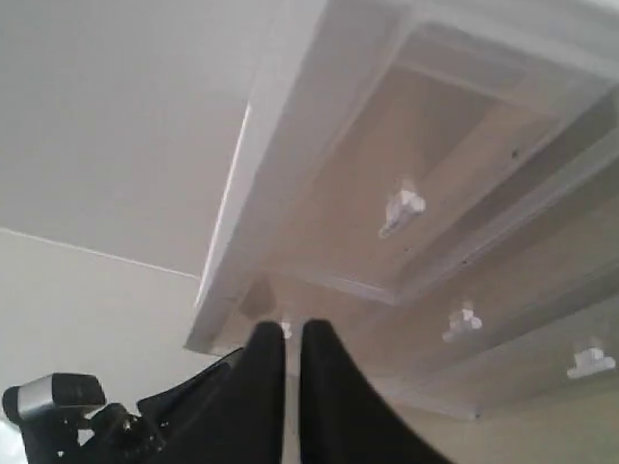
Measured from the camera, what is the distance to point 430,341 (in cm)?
32.8

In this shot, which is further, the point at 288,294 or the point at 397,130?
the point at 288,294

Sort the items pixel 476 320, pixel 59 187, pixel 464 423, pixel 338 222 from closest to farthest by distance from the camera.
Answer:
1. pixel 338 222
2. pixel 476 320
3. pixel 464 423
4. pixel 59 187

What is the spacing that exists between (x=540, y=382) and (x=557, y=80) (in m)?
0.256

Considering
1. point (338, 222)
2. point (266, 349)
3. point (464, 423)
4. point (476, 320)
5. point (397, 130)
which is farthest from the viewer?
point (464, 423)

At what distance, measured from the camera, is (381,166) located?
0.638ft

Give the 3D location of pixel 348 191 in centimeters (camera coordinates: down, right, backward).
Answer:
(-1.5, 1.5, -21.1)

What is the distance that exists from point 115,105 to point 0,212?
0.412m

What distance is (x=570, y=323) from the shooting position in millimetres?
270

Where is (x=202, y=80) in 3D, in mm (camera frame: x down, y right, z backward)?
(-145, -102, -527)

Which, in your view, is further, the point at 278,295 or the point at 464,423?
the point at 464,423

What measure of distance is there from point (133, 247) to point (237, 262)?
70.4cm

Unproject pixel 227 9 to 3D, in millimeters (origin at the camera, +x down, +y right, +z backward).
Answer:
(-181, -67, -447)

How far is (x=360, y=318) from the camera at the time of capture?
12.63 inches

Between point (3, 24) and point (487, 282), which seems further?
point (3, 24)

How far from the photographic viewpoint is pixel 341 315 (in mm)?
324

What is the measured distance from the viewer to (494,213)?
0.662 feet

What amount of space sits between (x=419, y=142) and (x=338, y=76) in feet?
0.154

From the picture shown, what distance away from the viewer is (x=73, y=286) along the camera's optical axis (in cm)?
92.6

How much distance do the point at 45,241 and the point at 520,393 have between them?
81.0 cm

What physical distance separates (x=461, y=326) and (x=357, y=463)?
0.229m

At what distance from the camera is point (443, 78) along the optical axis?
0.519 feet

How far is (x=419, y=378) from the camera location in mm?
398
